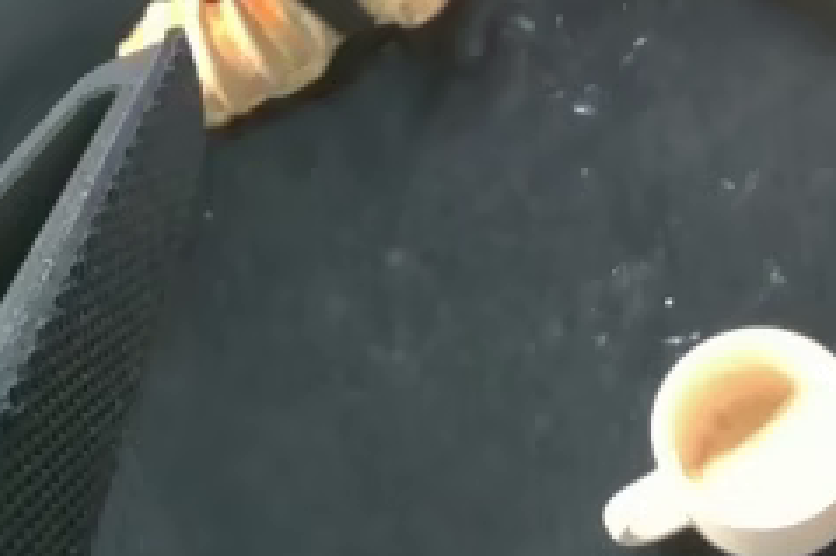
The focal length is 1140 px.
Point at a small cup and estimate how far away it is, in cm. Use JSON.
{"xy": [725, 456], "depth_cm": 33.0}
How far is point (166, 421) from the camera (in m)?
0.392
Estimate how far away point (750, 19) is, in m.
0.426
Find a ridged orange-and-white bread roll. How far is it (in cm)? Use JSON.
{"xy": [260, 40], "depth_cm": 44.3}
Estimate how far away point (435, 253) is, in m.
0.404
